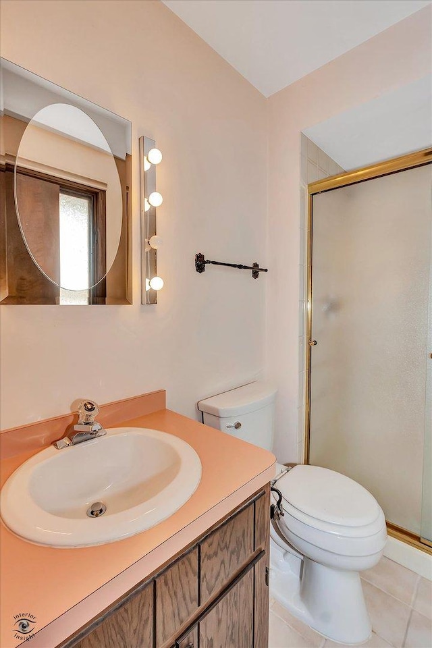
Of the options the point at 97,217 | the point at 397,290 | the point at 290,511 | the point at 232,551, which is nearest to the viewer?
the point at 232,551

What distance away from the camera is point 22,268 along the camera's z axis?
841 millimetres

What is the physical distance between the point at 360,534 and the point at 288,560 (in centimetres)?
50

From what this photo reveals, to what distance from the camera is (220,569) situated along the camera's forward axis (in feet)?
2.27

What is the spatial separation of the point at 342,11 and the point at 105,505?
197 centimetres

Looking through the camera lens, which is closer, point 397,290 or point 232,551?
point 232,551

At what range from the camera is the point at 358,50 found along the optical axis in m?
1.41

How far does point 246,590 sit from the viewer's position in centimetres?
76

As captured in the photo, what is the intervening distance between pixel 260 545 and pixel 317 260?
1.44 meters

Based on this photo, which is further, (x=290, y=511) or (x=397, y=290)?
(x=397, y=290)

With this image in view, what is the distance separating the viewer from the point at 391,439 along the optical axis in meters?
1.67

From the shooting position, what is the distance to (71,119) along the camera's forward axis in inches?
36.6

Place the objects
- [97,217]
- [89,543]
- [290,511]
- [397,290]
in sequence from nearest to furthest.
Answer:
[89,543] < [97,217] < [290,511] < [397,290]

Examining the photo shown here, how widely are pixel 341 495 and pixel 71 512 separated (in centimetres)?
104

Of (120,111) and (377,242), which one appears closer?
(120,111)

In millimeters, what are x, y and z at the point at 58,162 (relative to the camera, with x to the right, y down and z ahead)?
(-470, -482, 911)

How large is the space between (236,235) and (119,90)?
750 mm

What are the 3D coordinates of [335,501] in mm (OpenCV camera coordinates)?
(480, 710, 1224)

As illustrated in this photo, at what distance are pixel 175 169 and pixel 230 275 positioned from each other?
20.9 inches

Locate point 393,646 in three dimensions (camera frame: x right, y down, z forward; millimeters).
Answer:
(658, 1192, 1130)

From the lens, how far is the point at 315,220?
5.78 ft

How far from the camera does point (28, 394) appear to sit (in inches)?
34.0

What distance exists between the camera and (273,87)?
1653 millimetres
